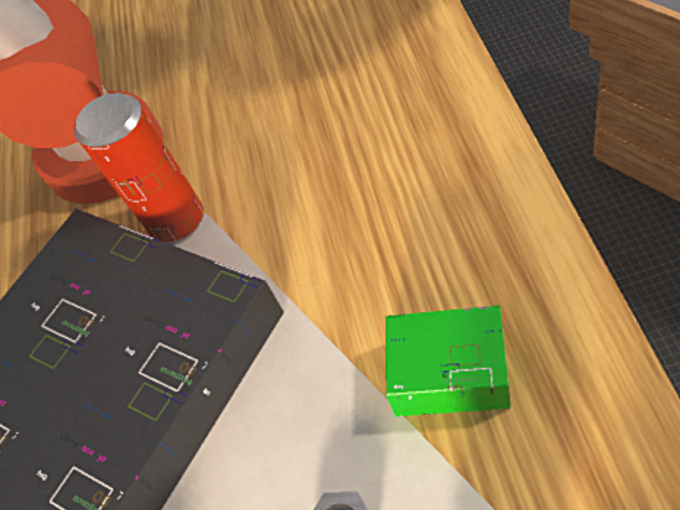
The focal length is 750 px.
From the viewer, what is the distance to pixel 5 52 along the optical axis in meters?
0.59

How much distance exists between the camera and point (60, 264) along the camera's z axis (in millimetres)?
607

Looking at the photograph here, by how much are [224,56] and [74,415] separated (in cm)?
41.4

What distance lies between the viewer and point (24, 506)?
0.50m

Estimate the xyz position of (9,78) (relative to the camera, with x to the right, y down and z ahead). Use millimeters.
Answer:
(-254, -136, 589)

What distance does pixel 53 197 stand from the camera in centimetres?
72.5

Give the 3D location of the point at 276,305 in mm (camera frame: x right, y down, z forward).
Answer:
(-49, 39, 578)

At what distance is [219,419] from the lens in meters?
0.56

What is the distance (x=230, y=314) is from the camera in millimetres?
544

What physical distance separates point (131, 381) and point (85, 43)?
0.29 m

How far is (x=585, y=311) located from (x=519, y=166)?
14.6 cm

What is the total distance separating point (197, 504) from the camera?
1.717ft

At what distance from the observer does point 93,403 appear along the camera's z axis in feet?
1.73

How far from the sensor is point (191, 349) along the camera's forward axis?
53.5cm

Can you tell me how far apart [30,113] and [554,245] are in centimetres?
43.2

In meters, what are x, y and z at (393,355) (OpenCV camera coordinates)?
(0.036, 0.068, 0.507)
